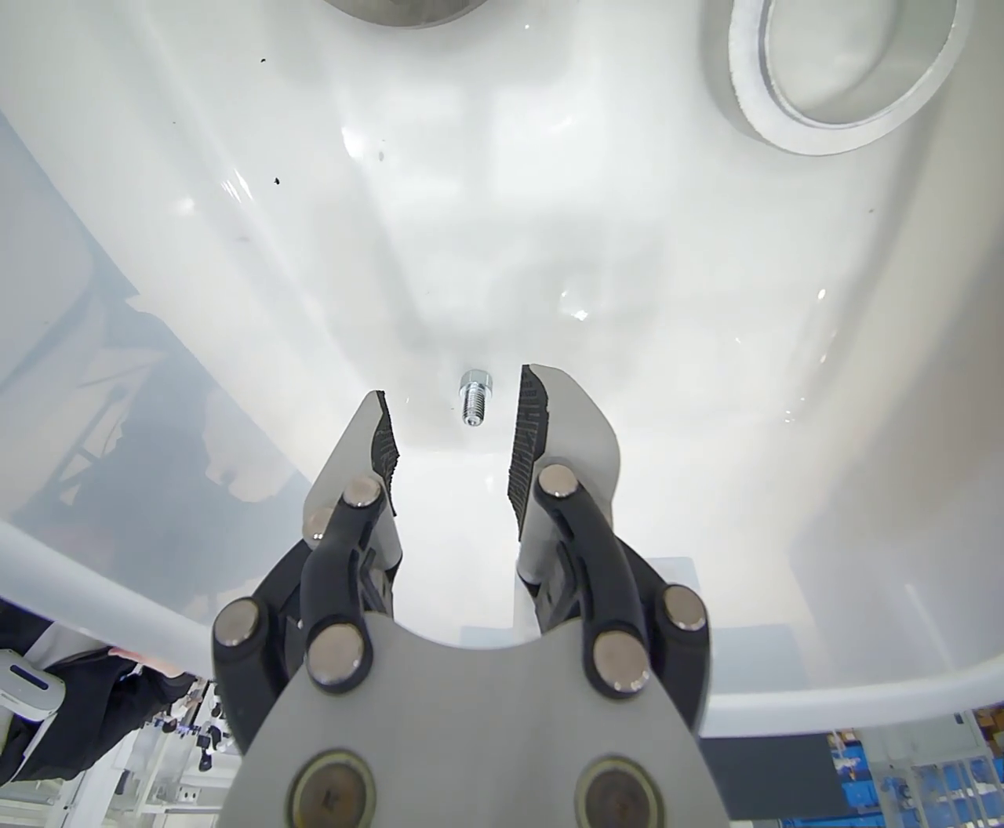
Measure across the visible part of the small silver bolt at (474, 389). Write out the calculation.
Actual size ≈ 2.2 cm
Edges: (469, 426), (478, 369)
Size in pixels = √((478 − 469)² + (426 − 369)²) = 58 px
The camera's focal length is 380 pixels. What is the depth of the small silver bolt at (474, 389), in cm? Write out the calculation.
Distance from the camera = focal length × actual size ÷ size in pixels = 380 × 2.2 ÷ 58 = 14.4 cm
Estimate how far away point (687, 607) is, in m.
0.067
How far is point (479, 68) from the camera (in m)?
0.080
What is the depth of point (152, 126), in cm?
9.2
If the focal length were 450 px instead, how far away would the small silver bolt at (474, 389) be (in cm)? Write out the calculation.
Distance from the camera = focal length × actual size ÷ size in pixels = 450 × 2.2 ÷ 58 = 17.1 cm
